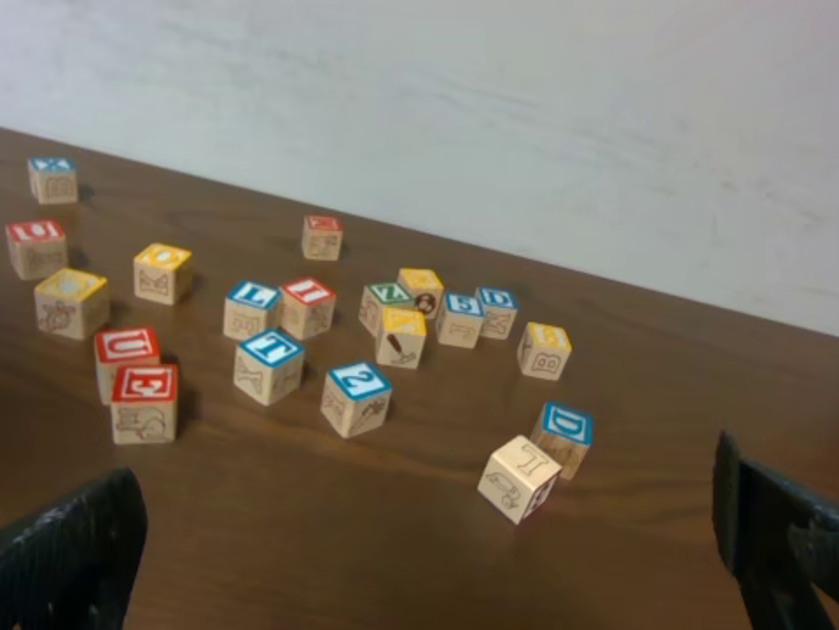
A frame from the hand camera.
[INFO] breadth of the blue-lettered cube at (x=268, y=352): 4.0 centimetres
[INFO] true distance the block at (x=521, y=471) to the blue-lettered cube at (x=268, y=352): 16.2 centimetres
